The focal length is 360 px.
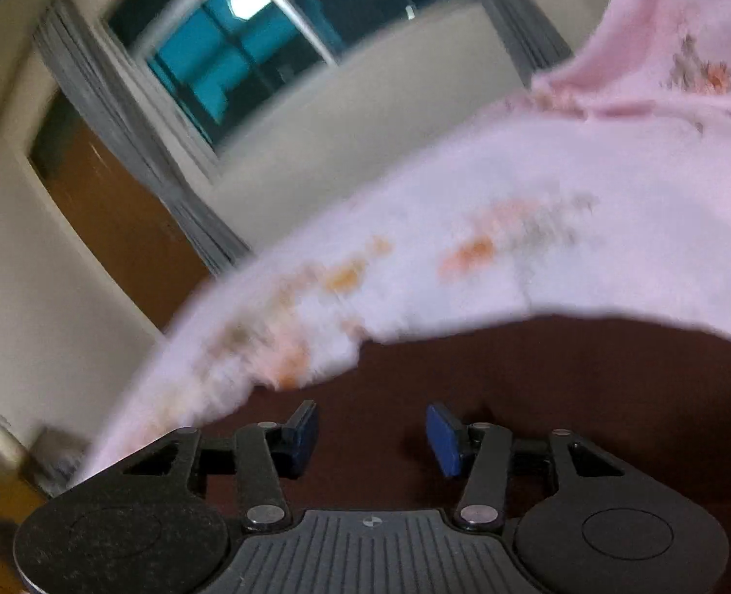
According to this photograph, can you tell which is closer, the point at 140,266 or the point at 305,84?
the point at 305,84

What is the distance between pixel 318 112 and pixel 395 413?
160.1cm

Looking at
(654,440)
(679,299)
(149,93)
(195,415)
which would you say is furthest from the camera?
(149,93)

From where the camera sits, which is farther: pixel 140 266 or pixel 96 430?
pixel 140 266

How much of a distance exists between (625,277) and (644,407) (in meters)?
0.086

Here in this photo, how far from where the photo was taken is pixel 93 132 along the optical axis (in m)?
1.570

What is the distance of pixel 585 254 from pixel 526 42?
56.39 inches

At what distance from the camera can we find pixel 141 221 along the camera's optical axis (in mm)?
1849

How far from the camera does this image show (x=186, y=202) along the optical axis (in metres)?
1.650

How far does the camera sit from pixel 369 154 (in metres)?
1.551

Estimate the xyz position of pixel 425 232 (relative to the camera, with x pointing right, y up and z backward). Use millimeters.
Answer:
(64, 70, -386)

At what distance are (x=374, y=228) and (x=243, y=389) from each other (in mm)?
288

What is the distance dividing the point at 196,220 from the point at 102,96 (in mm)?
959

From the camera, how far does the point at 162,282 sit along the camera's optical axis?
80.92 inches

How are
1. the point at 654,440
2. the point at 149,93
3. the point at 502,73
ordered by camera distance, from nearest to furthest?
1. the point at 654,440
2. the point at 502,73
3. the point at 149,93

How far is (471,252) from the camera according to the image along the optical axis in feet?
0.939

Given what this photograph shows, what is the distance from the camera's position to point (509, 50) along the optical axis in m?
1.187

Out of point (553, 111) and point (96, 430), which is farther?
point (96, 430)

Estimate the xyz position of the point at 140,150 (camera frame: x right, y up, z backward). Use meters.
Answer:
(-1.142, 0.771, -1.487)

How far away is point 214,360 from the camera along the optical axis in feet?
1.704

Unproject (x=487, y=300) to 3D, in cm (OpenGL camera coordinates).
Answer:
(7.9, -0.2, -22.6)

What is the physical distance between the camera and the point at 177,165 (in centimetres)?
166.8

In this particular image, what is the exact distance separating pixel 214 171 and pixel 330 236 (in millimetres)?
1392
